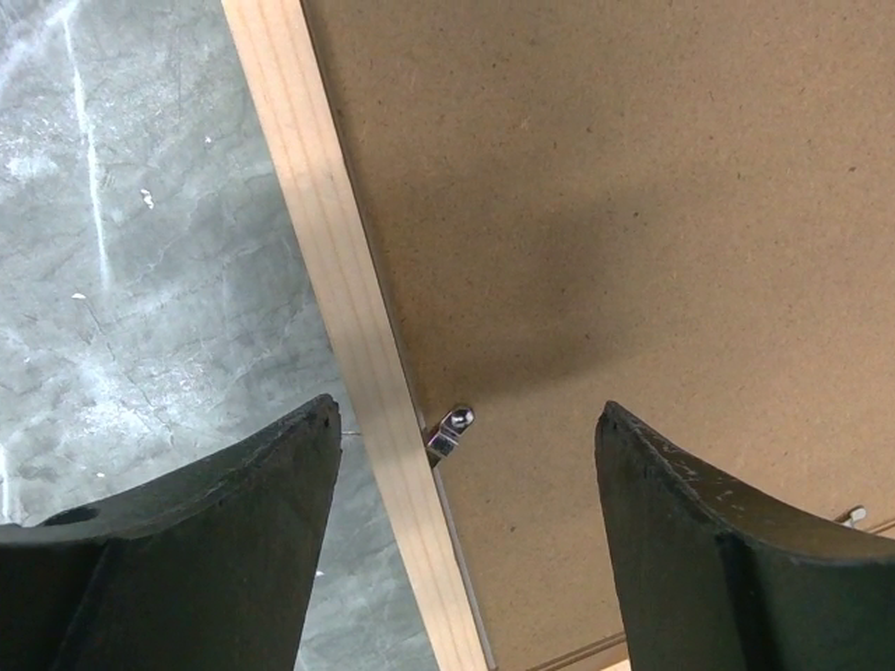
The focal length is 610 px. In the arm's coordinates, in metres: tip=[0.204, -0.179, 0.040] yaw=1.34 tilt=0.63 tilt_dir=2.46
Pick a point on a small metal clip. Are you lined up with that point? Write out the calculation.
Small metal clip: pixel (450, 431)
Where the gripper would land if it went straight down: (445, 376)
Gap right in the picture: about 0.001 m
Gap up in the picture: about -0.016 m
Picture right, in the arm's axes = (cos(yaw), sin(yaw)) = (cos(1.34), sin(1.34)) = (0.229, 0.973)
Picture up, in the arm's axes = (-sin(yaw), cos(yaw)) = (-0.973, 0.229)
Move = gap right * picture right + gap up * picture up = 0.001 * (0.229, 0.973) + (-0.016) * (-0.973, 0.229) = (0.016, -0.003) m
Target = tip + move = (0.204, -0.179) + (0.016, -0.003) = (0.220, -0.182) m
Distance to move = sqrt(0.016^2 + (-0.003)^2) = 0.016 m
Lined up (within 0.02 m)? 0.016 < 0.02, so yes
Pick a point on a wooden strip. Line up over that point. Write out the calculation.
Wooden strip: pixel (334, 236)
Where the gripper would land if it went straight down: (445, 376)
Gap right in the picture: about -0.028 m
Gap up in the picture: about 0.042 m
Picture right, in the arm's axes = (cos(yaw), sin(yaw)) = (cos(1.34), sin(1.34)) = (0.229, 0.973)
Picture up, in the arm's axes = (-sin(yaw), cos(yaw)) = (-0.973, 0.229)
Move = gap right * picture right + gap up * picture up = -0.028 * (0.229, 0.973) + 0.042 * (-0.973, 0.229) = (-0.047, -0.018) m
Target = tip + move = (0.204, -0.179) + (-0.047, -0.018) = (0.157, -0.197) m
Distance to move = sqrt((-0.047)^2 + (-0.018)^2) = 0.050 m
Lined up before moving (within 0.02 m)? 0.050 >= 0.02, so no
